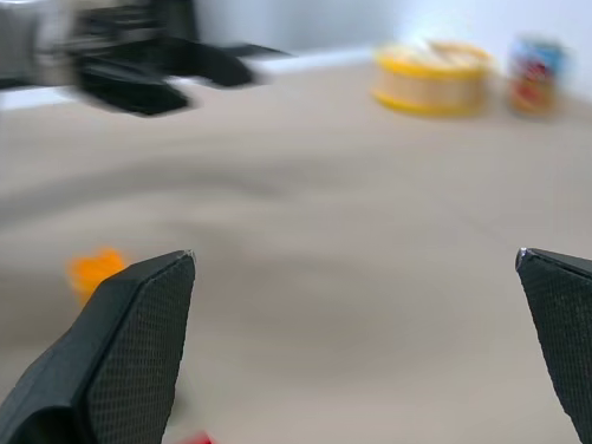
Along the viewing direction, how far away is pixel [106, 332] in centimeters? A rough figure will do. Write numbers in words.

seven centimetres

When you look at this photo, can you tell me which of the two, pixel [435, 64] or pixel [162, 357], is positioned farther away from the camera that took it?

pixel [435, 64]

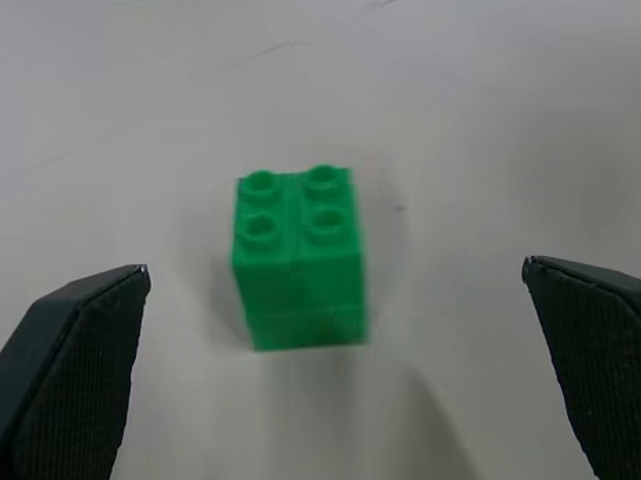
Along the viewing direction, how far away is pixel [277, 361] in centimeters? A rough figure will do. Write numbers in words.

fifteen centimetres

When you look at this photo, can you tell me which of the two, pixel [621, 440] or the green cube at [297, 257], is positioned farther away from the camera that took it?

the green cube at [297, 257]

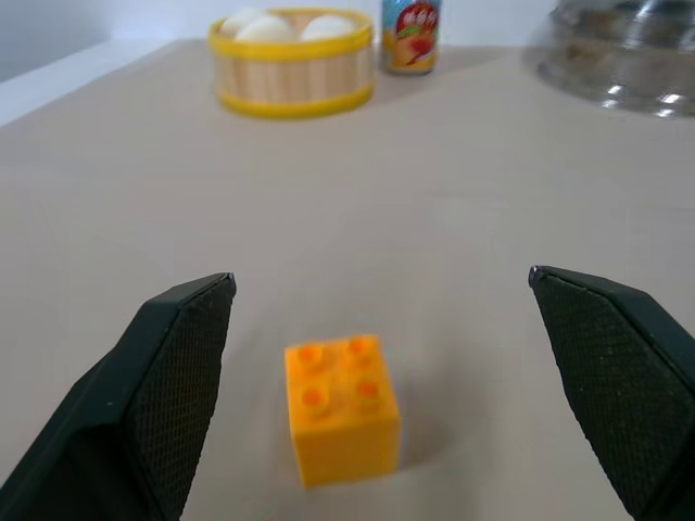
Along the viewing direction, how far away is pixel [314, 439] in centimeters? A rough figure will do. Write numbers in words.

thirteen centimetres

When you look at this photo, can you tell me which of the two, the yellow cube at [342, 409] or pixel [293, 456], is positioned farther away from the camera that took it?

pixel [293, 456]

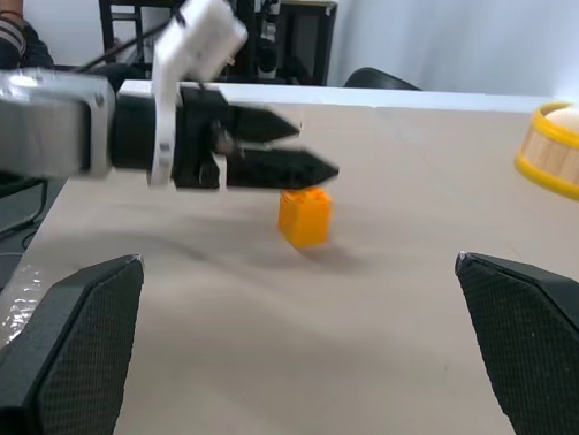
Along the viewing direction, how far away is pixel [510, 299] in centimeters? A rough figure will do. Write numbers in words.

eight centimetres

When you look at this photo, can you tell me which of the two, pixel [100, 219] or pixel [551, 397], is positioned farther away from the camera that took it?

pixel [100, 219]

